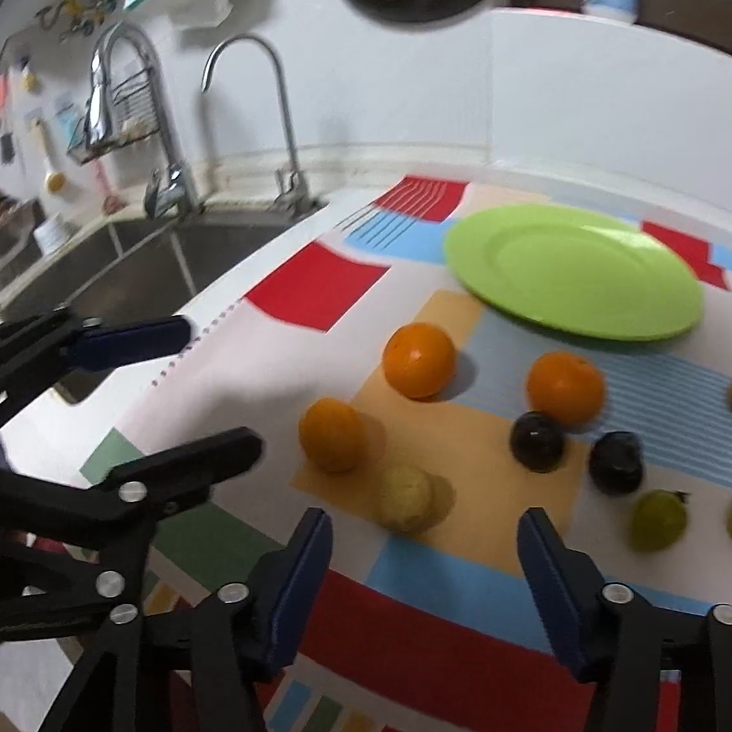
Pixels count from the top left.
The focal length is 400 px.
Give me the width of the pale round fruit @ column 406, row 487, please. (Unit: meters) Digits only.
0.023
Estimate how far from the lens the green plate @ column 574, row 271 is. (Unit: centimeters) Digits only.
29.8
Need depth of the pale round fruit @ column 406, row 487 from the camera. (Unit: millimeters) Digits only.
156
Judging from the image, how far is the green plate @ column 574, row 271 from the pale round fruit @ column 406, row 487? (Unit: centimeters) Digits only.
24.1
